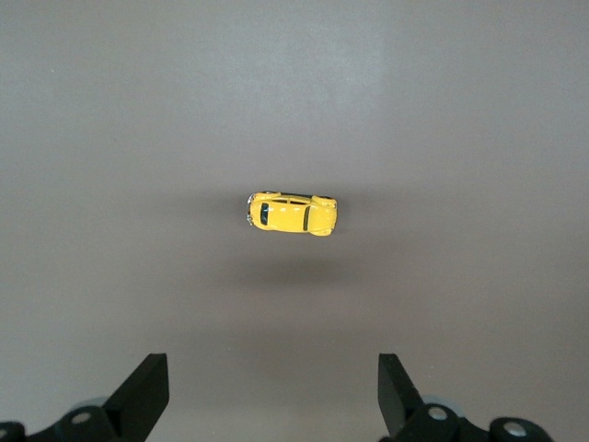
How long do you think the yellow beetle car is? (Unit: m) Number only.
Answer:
0.106
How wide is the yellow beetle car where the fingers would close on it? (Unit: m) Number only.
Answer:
0.048
